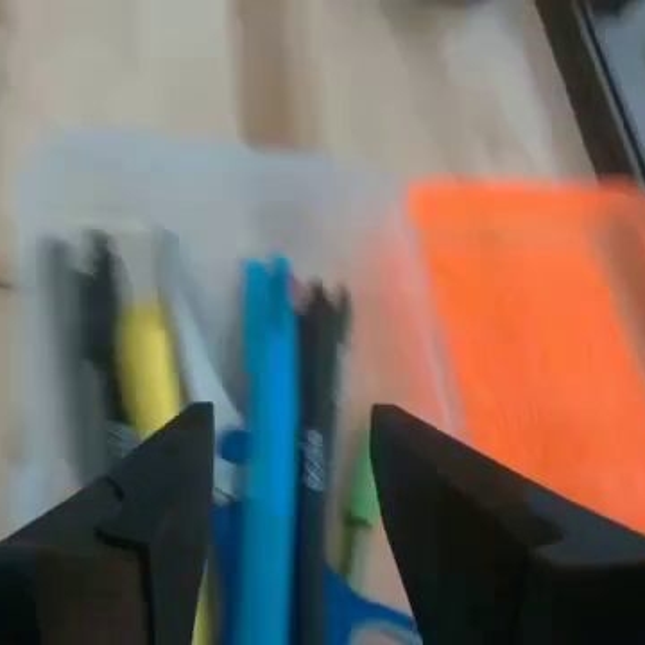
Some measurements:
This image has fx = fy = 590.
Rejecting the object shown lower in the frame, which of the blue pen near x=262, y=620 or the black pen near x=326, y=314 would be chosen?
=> The black pen.
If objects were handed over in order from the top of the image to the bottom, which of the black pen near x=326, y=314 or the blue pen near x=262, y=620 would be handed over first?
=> The black pen.
